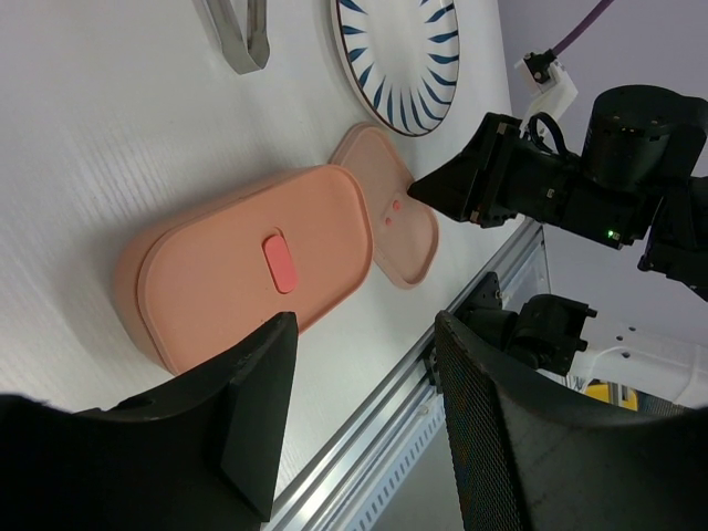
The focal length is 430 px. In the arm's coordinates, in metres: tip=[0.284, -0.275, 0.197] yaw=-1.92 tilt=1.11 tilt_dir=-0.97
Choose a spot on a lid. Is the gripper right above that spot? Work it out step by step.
Lid: pixel (404, 224)
Spot straight below the gripper: (184, 294)
Offset right in the image ≈ 0.272 m
Offset up in the image ≈ 0.047 m
Image right, in the arm's axes = (cos(yaw), sin(yaw)) = (cos(-1.92), sin(-1.92)) = (-0.342, -0.940)
Image up, in the arm's axes = (-sin(yaw), cos(yaw)) = (0.940, -0.342)
Move = offset right · image right + offset up · image up = 0.272 · (-0.342, -0.940) + 0.047 · (0.940, -0.342) = (-0.049, -0.272) m
New position = tip + move = (0.284, -0.275) + (-0.049, -0.272) = (0.235, -0.547) m
Distance to move = √((-0.049)² + (-0.272)²) = 0.276 m
Lined up (within 0.02 m)? 0.276 ≥ 0.02, so no
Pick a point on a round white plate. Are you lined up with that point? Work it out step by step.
Round white plate: pixel (399, 44)
Spot straight below the gripper: (184, 294)
Offset right in the image ≈ 0.249 m
Offset up in the image ≈ 0.227 m
Image right, in the arm's axes = (cos(yaw), sin(yaw)) = (cos(-1.92), sin(-1.92)) = (-0.342, -0.940)
Image up, in the arm's axes = (-sin(yaw), cos(yaw)) = (0.940, -0.342)
Move = offset right · image right + offset up · image up = 0.249 · (-0.342, -0.940) + 0.227 · (0.940, -0.342) = (0.128, -0.312) m
New position = tip + move = (0.284, -0.275) + (0.128, -0.312) = (0.412, -0.587) m
Distance to move = √(0.128² + (-0.312)²) = 0.337 m
Lined up (within 0.02 m)? 0.337 ≥ 0.02, so no
